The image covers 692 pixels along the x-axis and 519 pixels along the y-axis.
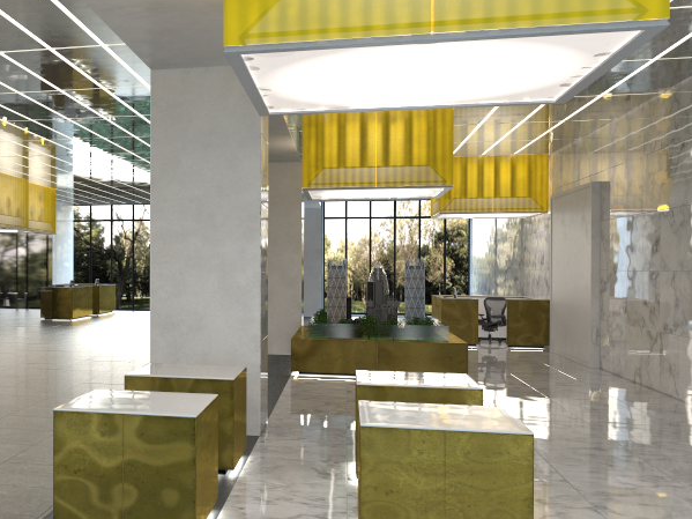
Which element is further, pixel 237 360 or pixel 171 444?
pixel 237 360

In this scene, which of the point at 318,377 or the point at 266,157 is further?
the point at 318,377

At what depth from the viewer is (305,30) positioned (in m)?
7.91

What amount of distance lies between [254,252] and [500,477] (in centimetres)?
679

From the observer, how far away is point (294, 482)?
11493 mm

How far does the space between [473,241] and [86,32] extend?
3961cm

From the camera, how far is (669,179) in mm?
21827

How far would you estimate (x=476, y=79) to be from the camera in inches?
386

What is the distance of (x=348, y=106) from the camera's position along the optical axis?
11092mm

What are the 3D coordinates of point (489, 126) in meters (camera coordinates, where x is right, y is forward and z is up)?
(3.29, 26.46, 3.24)

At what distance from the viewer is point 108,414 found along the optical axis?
8.49m

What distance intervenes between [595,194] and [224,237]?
48.3ft

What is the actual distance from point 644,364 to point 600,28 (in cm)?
1650

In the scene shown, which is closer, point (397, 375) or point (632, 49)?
point (632, 49)

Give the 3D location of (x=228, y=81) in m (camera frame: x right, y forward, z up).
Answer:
(-1.65, 14.58, 2.59)

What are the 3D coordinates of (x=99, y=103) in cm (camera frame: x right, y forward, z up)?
(-501, 2045, 332)

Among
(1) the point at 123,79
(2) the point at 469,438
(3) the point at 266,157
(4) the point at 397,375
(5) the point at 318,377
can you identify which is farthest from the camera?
(5) the point at 318,377

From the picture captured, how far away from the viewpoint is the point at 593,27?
7.92m

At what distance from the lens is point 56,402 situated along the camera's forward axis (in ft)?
55.2

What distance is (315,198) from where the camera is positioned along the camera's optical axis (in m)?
25.4

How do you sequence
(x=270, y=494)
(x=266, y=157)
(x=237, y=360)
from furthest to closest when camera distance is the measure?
(x=266, y=157) → (x=237, y=360) → (x=270, y=494)

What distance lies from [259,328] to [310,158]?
8.54m

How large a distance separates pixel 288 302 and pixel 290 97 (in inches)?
718
